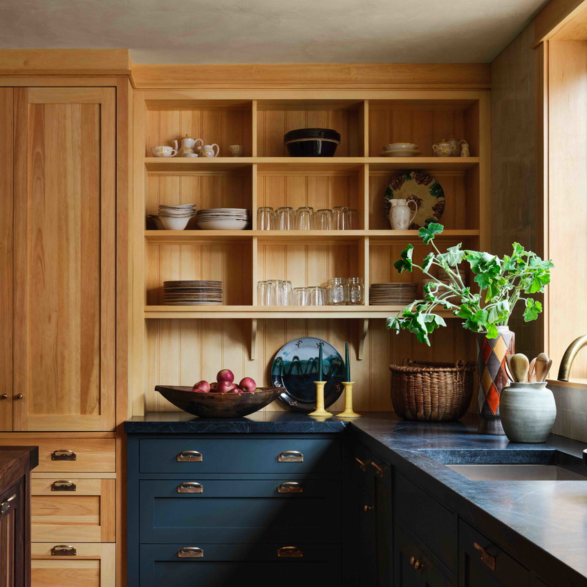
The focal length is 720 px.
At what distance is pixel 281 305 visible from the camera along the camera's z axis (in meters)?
3.41

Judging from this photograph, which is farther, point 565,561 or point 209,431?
point 209,431

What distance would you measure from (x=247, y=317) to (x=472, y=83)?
1.54m

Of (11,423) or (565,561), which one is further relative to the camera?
(11,423)

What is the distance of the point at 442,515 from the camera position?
5.91ft

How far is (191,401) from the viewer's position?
10.4 ft

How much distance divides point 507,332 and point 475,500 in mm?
1318

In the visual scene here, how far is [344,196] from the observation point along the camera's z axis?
12.2 feet

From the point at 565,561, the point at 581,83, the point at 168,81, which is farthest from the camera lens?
the point at 168,81

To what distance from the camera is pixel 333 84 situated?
3449 mm

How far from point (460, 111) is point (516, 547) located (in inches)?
111

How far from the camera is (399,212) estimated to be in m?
3.48

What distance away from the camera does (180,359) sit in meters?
3.61

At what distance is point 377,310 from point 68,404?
4.80ft

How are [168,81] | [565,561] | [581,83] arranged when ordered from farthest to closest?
[168,81] → [581,83] → [565,561]

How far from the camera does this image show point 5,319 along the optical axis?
10.5ft

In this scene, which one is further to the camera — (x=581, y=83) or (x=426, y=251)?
(x=426, y=251)

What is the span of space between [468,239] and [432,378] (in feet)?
2.63

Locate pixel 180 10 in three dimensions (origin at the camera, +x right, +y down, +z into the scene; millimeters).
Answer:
(-443, -1111, 2874)

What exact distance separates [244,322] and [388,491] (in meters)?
1.44

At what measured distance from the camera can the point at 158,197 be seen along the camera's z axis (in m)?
3.66

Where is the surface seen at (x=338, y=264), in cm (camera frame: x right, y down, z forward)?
(23, -15, 368)

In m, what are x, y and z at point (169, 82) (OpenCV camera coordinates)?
(-0.59, -1.00, 3.45)
